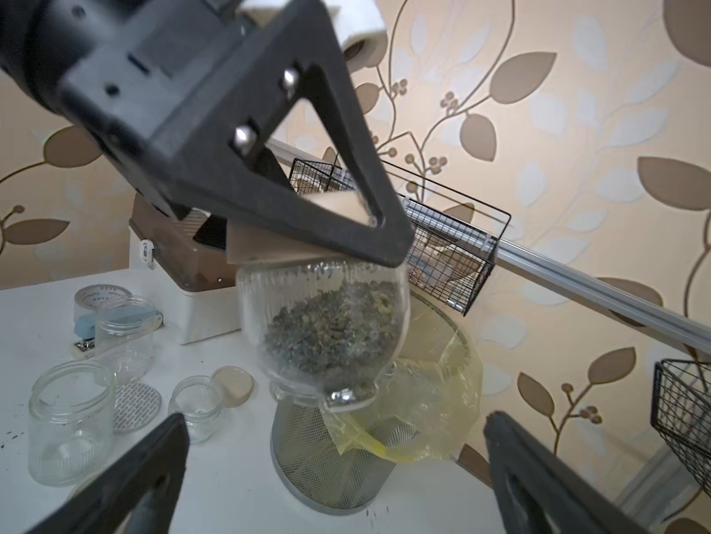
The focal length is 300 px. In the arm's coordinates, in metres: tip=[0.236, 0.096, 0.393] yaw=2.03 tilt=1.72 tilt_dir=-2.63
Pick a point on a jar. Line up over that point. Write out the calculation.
Jar: at (69, 406)
Spot straight below the gripper: below the picture
Offset right in the picture ≈ -0.245 m
Offset up in the picture ≈ 0.206 m
Picture right, in the arm's axes = (cos(yaw), sin(yaw)) = (cos(2.03), sin(2.03)) = (-0.443, 0.896)
Picture up, in the arm's axes = (-sin(yaw), cos(yaw)) = (-0.896, -0.443)
Move = offset right · picture right + offset up · picture up = -0.245 · (-0.443, 0.896) + 0.206 · (-0.896, -0.443) = (-0.076, -0.311) m
Target = tip + move = (0.236, 0.096) + (-0.076, -0.311) = (0.160, -0.215) m
Length of the move = √((-0.076)² + (-0.311)²) = 0.320 m
Lined up already (within 0.02 m)? 0.320 ≥ 0.02, so no
